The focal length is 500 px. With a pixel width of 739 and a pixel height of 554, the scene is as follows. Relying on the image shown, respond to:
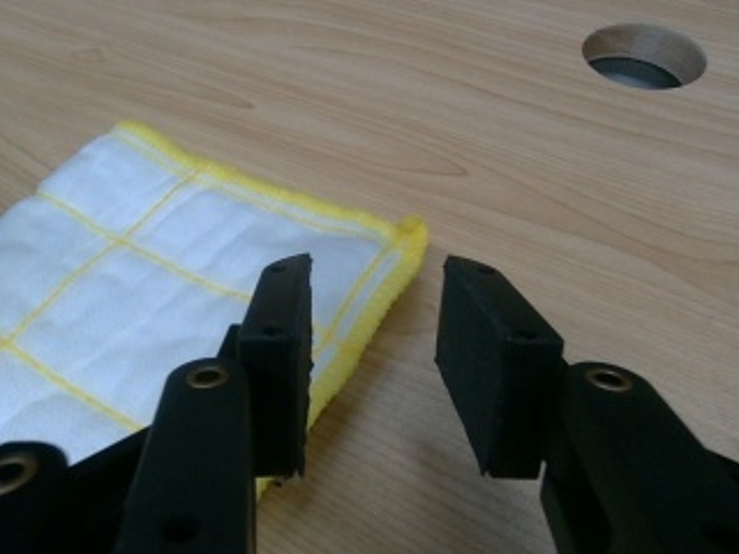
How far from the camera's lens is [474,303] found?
3.47 inches

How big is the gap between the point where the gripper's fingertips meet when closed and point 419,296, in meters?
0.053

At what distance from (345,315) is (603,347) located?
0.250 ft

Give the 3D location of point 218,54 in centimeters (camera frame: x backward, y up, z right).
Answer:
(-24.2, 11.0, -7.5)

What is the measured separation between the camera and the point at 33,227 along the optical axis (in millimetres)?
165

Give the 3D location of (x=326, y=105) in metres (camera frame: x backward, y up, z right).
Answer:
(-0.217, 0.075, -0.019)

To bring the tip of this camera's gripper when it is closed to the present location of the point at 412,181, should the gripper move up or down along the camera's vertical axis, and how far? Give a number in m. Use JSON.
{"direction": "up", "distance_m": 0.043}

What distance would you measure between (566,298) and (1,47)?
0.995 feet

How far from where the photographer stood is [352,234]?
17.3cm

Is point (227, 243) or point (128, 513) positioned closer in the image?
point (128, 513)

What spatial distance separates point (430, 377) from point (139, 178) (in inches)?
4.97

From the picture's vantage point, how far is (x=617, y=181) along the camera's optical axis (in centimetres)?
19.0

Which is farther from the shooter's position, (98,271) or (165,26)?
(165,26)

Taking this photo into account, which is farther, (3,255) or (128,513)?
(3,255)

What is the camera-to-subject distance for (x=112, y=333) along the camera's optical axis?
0.492 feet

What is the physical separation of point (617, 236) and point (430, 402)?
3.47 inches

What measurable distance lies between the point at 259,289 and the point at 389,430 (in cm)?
6.8

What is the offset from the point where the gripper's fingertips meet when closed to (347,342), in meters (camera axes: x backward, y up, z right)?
(-0.032, -0.013, -0.006)

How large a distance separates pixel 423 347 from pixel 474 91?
125mm

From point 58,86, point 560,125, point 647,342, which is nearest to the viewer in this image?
point 647,342

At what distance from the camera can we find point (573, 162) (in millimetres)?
196

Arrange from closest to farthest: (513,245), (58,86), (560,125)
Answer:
(513,245), (560,125), (58,86)

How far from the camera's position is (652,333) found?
0.155 metres

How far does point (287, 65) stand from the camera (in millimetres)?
235

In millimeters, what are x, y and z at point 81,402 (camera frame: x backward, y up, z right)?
(-135, -36, -81)

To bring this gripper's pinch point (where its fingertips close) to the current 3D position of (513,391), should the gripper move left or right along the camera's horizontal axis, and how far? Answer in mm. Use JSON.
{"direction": "right", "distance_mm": 23}

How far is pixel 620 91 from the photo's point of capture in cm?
21.9
